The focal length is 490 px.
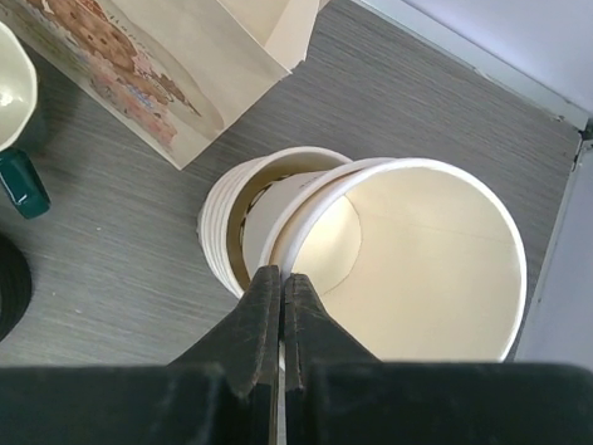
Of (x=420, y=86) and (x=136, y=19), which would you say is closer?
(x=136, y=19)

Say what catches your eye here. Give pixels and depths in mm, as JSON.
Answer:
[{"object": "lidless paper cup", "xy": [415, 260], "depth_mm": 205}]

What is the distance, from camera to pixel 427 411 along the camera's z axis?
1.25 inches

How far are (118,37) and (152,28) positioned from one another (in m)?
0.06

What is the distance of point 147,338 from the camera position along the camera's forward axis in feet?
1.27

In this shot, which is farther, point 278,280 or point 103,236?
point 103,236

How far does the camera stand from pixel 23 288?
0.33m

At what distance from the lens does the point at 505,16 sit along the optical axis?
0.45 m

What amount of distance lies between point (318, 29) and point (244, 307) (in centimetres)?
37.8

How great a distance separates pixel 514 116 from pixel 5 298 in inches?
18.97

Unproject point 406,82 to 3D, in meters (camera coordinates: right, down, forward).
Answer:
(0.104, -0.132, 0.464)

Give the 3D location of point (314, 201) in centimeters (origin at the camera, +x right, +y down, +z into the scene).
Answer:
(0.5, -0.6, 14.7)

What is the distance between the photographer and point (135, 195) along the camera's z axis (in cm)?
38.2

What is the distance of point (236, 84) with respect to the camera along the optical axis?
0.589 ft

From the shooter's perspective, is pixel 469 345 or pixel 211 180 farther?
pixel 211 180

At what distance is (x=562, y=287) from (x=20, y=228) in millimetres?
532

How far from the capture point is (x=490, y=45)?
0.50m

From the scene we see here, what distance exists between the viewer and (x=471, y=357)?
0.569 ft
